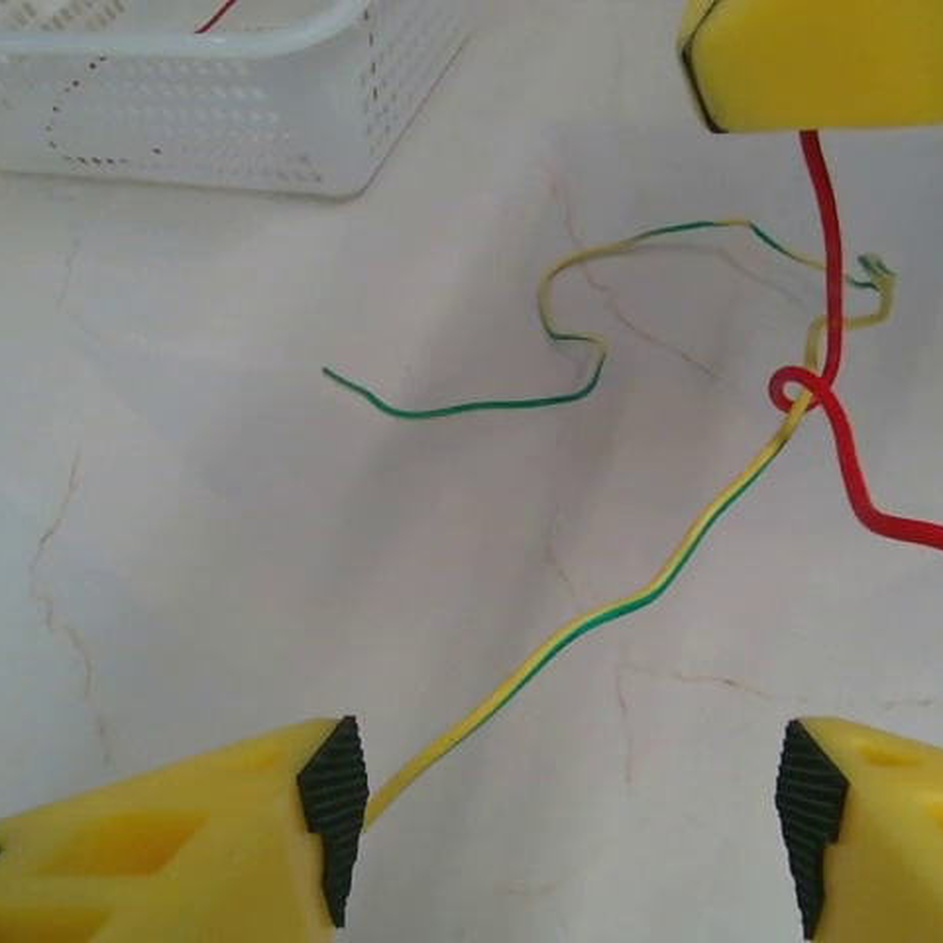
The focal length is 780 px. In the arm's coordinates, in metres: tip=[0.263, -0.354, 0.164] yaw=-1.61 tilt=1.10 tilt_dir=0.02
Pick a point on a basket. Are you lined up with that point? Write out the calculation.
Basket: pixel (244, 93)
Where the gripper would land if lowered straight down: (644, 917)
Error right in the image ≈ -0.149 m
Error up in the image ≈ 0.315 m
Image right, in the arm's axes = (cos(yaw), sin(yaw)) = (cos(-1.61), sin(-1.61)) = (-0.039, -0.999)
Image up, in the arm's axes = (-sin(yaw), cos(yaw)) = (0.999, -0.039)
Move = error right × image right + error up × image up = -0.149 × (-0.039, -0.999) + 0.315 × (0.999, -0.039) = (0.320, 0.137) m
Target = tip + move = (0.263, -0.354) + (0.320, 0.137) = (0.583, -0.217) m
Length of the move = √(0.320² + 0.137²) = 0.348 m
Lined up (within 0.02 m)? 0.348 ≥ 0.02, so no
